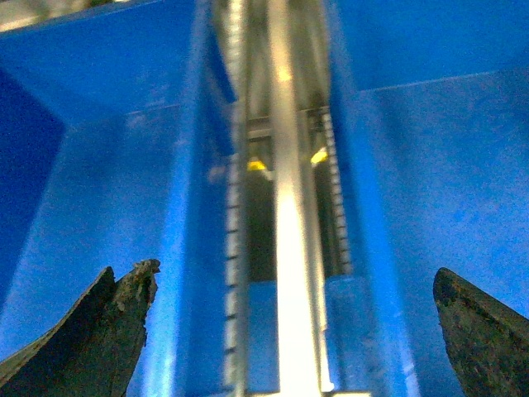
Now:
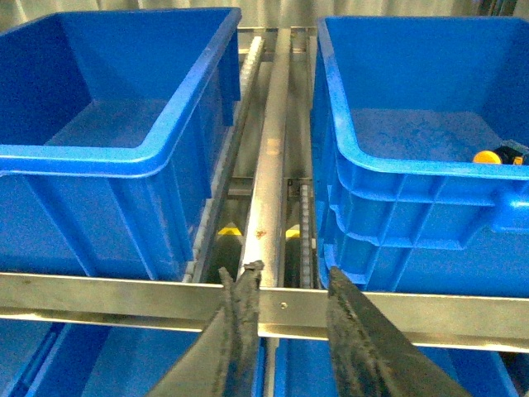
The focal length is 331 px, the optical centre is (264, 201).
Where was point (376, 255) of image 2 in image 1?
out of view
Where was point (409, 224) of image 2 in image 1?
out of view
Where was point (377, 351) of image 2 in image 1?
on the gripper
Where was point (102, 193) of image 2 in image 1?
out of view
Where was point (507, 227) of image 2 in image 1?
out of view
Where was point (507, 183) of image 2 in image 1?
out of view
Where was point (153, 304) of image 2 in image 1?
out of view
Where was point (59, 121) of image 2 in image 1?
[43, 172]
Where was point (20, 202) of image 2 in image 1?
out of view
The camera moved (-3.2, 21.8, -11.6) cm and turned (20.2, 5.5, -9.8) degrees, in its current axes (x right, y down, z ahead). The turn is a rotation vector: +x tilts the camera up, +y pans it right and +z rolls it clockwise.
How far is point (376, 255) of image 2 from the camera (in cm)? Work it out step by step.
Same point in image 1: out of view, so can't triangulate
Estimated depth ≈ 27.5 cm
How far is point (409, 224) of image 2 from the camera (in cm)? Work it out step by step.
Same point in image 1: out of view, so can't triangulate
Estimated depth ≈ 25.7 cm
